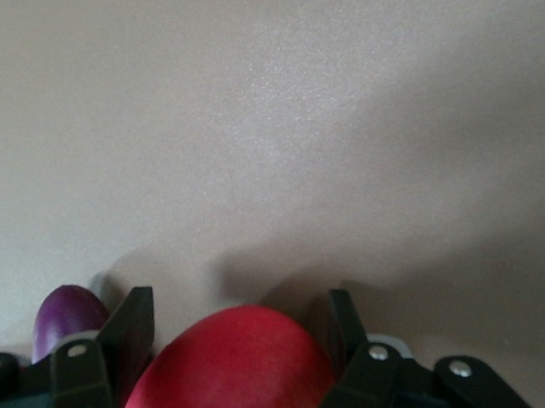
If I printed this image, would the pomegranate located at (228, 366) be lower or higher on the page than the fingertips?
lower
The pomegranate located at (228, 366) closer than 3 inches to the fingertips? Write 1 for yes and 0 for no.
1
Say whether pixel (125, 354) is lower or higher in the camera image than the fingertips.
lower
